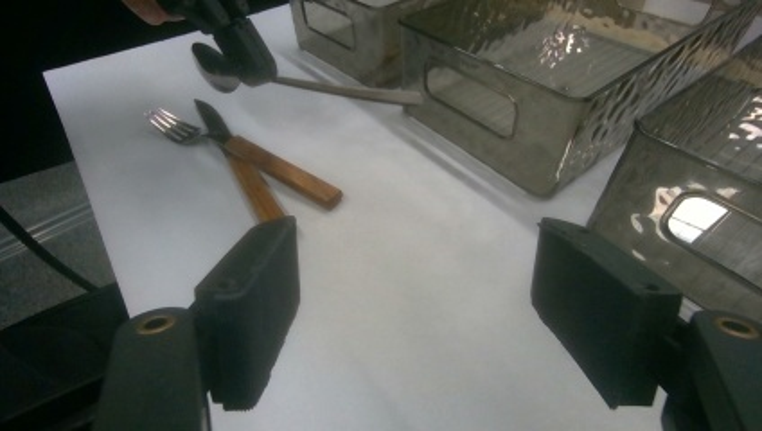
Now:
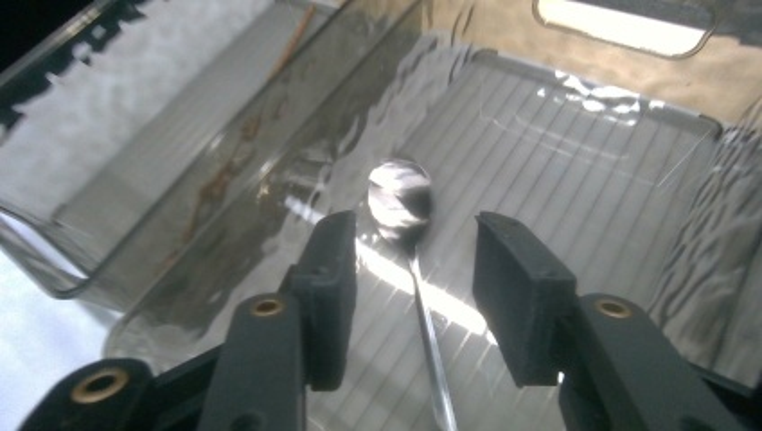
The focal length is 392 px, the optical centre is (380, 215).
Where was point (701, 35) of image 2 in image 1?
[707, 12]
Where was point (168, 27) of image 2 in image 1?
out of view
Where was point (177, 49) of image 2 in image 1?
out of view
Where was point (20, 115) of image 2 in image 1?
out of view
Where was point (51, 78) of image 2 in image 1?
out of view
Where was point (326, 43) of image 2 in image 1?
out of view
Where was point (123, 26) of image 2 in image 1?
out of view
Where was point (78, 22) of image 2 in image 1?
out of view
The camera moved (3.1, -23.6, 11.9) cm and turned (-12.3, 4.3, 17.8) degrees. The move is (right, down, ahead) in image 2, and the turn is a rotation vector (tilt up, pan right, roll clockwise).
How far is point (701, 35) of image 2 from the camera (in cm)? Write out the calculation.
Same point in image 1: (707, 12)
Lens distortion: small
With the camera's turn undone = (707, 12) rotated by (12.3, -4.3, -17.8) degrees = (614, -197)
Shift in y = -197 - 35 = -232 px
Pixels from centre = -197 - 215 = -412 px
Depth = (focal length × move down - pixels from centre × move ahead) / shift = (392 × (-23.6) - (-412) × 11.9) / (-232) = (-9251.2 - (-4902.8)) / (-232) = -4348.4 / (-232) = 18.7 cm
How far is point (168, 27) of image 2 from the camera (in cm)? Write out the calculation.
Same point in image 1: out of view, so can't triangulate
Estimated depth ≈ 27.2 cm
